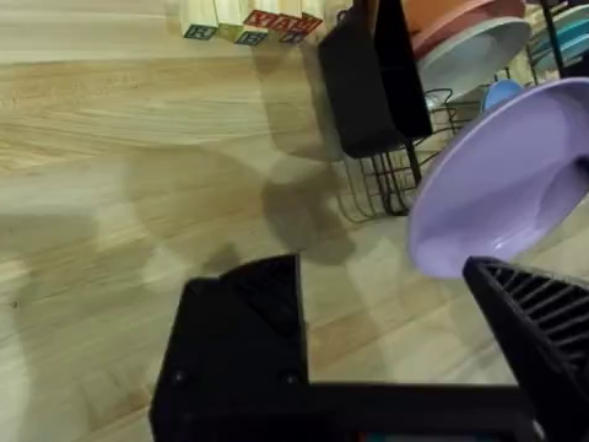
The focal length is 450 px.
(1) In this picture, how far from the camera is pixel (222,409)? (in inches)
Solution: That's 4.4 inches.
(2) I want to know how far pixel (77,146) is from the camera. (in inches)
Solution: About 15.6 inches from the camera.
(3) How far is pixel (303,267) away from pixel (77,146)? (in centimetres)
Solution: Best guess: 26.3 centimetres.
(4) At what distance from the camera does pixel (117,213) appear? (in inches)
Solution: I'd estimate 16.0 inches.
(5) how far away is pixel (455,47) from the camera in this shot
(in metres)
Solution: Depth: 0.554 metres.
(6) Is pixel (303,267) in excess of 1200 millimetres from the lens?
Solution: no
